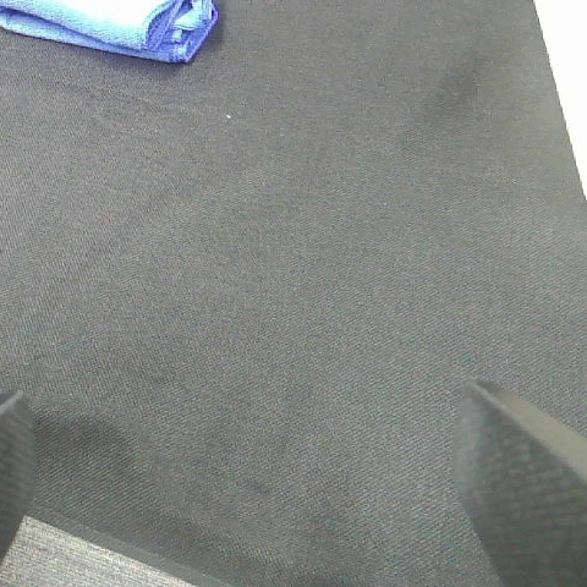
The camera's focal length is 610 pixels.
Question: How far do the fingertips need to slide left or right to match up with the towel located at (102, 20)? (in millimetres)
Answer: 93 to the left

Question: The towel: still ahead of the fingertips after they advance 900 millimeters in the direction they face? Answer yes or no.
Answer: No

